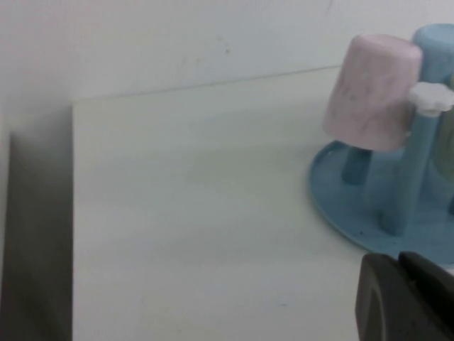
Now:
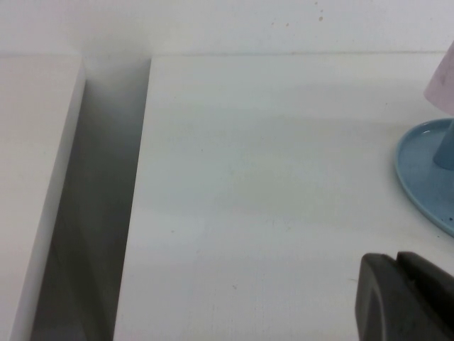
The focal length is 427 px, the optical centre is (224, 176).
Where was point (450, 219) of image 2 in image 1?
[361, 233]
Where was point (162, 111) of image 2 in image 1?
[91, 163]
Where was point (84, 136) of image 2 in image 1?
[15, 187]
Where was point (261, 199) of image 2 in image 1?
[195, 241]
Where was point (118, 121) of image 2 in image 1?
[48, 168]
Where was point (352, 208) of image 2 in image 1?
[277, 236]
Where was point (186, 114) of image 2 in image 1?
[115, 163]
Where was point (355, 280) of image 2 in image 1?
[284, 306]
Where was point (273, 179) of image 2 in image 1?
[204, 218]
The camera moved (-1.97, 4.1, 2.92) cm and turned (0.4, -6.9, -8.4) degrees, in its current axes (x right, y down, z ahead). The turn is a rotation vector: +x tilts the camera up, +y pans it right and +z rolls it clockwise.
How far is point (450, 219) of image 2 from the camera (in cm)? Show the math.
In image 1: (361, 233)
Lens distortion: small
Without the rotation = (361, 233) rotated by (-0.4, 6.9, 8.4) degrees = (410, 263)
Shift in y = 263 − 219 = 44 px
Pixels from centre = 263 − 176 = 87 px
Depth = (focal length × move down − pixels from centre × move ahead) ÷ shift = (427 × 4.1 − 87 × 2.92) ÷ 44 = (1750.7 − 254.04) ÷ 44 = 1496.66 ÷ 44 = 34.0 cm
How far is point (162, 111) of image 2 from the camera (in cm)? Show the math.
In image 1: (91, 163)
Lens distortion: small
Without the rotation = (91, 163) rotated by (-0.4, 6.9, 8.4) degrees = (148, 151)
Shift in y = 151 − 111 = 40 px
Pixels from centre = 151 − 176 = -25 px
Depth = (focal length × move down − pixels from centre × move ahead) ÷ shift = (427 × 4.1 − (-25) × 2.92) ÷ 40 = (1750.7 − (-73)) ÷ 40 = 1823.7 ÷ 40 = 45.6 cm
